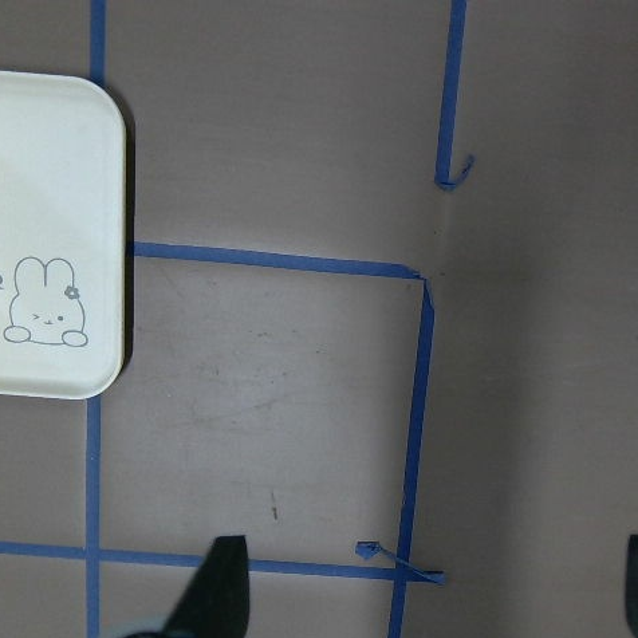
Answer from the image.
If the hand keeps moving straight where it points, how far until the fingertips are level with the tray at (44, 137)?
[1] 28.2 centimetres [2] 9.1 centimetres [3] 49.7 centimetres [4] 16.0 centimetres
[1]

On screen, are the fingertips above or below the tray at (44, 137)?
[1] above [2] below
[2]

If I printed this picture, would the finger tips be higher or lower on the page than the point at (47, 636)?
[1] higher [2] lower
[1]

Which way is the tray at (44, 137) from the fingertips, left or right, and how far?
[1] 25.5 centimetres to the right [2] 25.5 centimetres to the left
[2]

